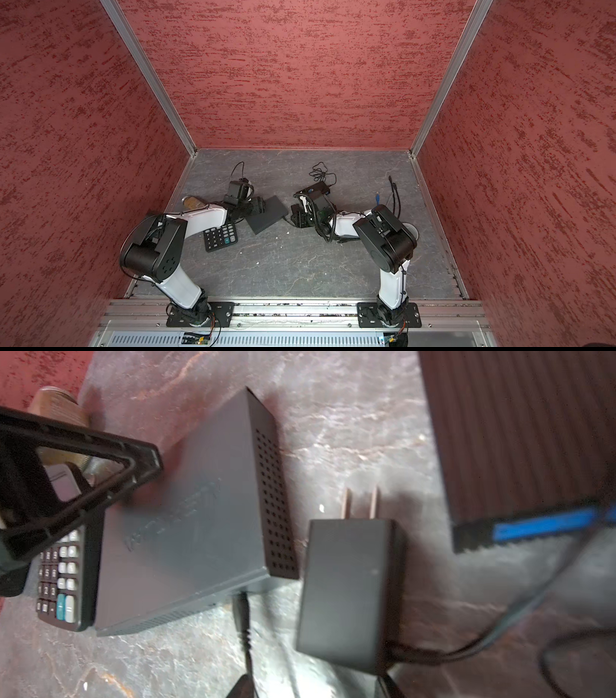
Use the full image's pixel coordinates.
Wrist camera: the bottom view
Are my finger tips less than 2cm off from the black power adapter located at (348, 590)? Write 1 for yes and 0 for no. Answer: 0
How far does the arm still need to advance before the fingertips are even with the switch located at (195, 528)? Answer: Close to 70mm.
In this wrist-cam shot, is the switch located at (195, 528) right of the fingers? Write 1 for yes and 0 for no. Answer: 0
